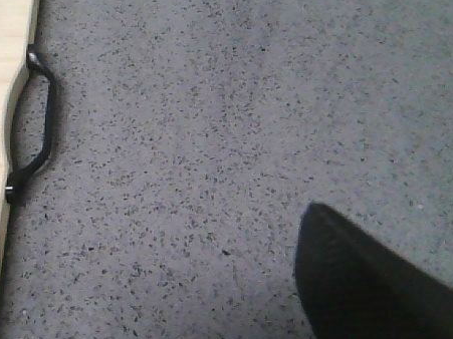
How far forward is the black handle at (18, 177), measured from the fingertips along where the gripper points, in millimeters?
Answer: 150 mm along the approach axis.
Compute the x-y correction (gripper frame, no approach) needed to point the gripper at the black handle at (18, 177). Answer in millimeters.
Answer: Go 76 mm to the left and 65 mm down.
